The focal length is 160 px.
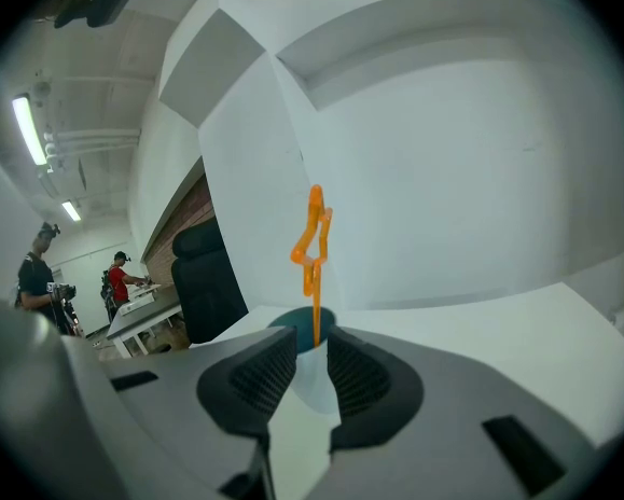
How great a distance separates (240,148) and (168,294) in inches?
55.54

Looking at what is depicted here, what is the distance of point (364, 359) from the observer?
0.229ft

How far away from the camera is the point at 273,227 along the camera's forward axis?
406mm

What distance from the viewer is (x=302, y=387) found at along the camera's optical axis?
0.13 meters

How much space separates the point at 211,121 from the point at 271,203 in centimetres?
41.3

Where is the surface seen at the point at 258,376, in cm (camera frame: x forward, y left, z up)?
(6.3, 2.5, -6.0)

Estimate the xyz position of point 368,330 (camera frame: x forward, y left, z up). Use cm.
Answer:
(27.6, -10.4, -14.9)

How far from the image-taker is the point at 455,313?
228 millimetres

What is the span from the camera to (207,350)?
2.39 inches

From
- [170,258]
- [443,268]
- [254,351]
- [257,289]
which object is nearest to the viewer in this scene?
[254,351]

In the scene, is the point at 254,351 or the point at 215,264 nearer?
the point at 254,351

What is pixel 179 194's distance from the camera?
33.63 inches

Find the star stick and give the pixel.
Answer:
(313, 238)

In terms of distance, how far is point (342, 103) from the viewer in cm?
38.6

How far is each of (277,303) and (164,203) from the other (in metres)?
1.21

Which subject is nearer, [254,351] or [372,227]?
[254,351]

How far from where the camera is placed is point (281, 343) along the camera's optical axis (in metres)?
0.09

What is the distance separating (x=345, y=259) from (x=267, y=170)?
293 mm

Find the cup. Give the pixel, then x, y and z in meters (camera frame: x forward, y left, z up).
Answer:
[310, 383], at (0.130, 0.001, -0.127)
